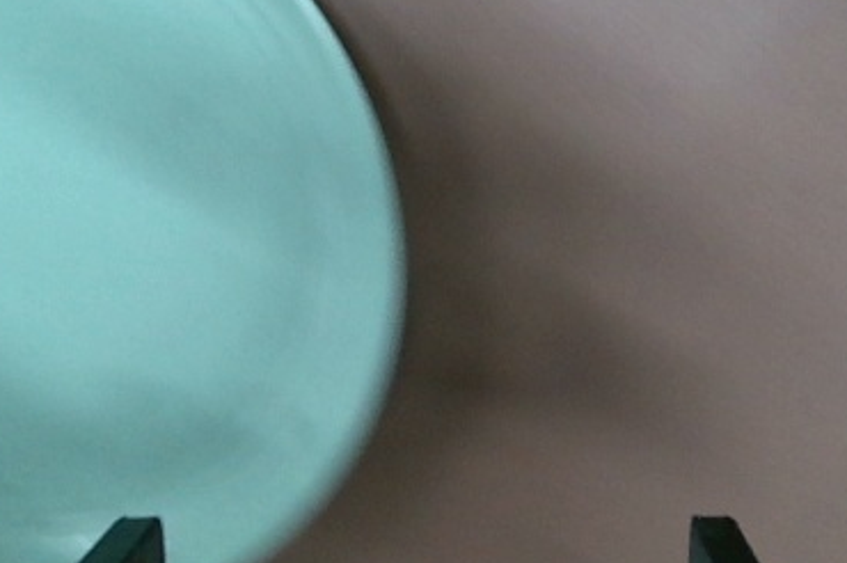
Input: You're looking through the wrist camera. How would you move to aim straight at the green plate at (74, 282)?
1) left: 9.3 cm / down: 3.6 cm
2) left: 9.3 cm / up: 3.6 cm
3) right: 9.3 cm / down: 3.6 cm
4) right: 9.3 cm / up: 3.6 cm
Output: 2) left: 9.3 cm / up: 3.6 cm
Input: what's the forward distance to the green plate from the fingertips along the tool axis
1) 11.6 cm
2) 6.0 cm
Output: 2) 6.0 cm
